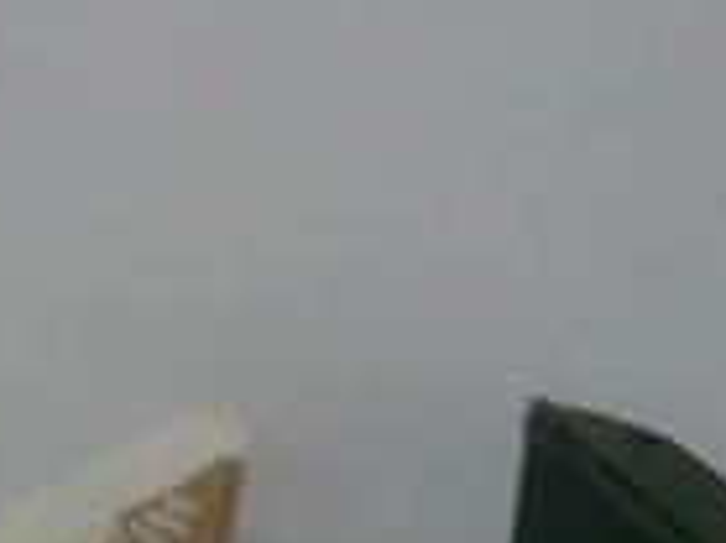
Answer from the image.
### distance camera pixel 425,159
Tell me briefly.
It's 23.0 cm away.

### Compute the depth of pixel 331,28 in camera coordinates. Tell me briefly.
Approximately 25.8 cm.

### Give the depth of pixel 639,289 relative to the camera. Tell me briefly.
Somewhere near 21.2 cm.

### Find the distance between pixel 86,201 and pixel 639,289. Tell me briefly.
roughly 10.0 cm

### Pixel 86,201 or pixel 65,399: which one is farther away from the camera? Tell me briefly.
The farther one is pixel 86,201.

### Distance of pixel 331,216 from camera < 50 cm? Answer yes or no.
Yes

### Need depth of pixel 221,28 from the camera. Tell me briefly.
The depth is 25.5 cm.

### Pixel 425,159 is how far from pixel 65,399? Tell me briefly.
8.8 cm

